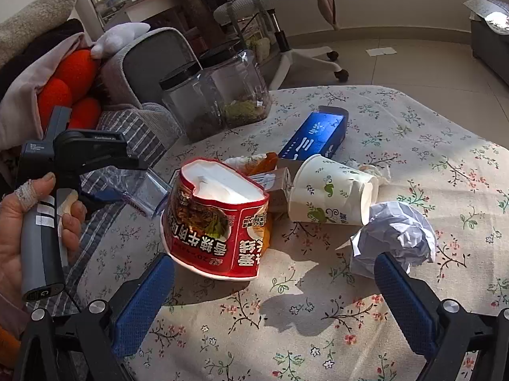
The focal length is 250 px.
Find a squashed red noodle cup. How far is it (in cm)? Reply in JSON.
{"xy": [216, 222], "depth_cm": 20.9}
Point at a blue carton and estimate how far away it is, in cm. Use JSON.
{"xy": [318, 135], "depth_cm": 31.8}
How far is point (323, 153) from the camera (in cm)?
30.8
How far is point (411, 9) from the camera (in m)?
1.09
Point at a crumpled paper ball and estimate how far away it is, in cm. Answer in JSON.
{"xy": [395, 234], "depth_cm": 15.2}
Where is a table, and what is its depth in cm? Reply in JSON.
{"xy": [355, 365], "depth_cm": 15.8}
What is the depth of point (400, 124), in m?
0.35
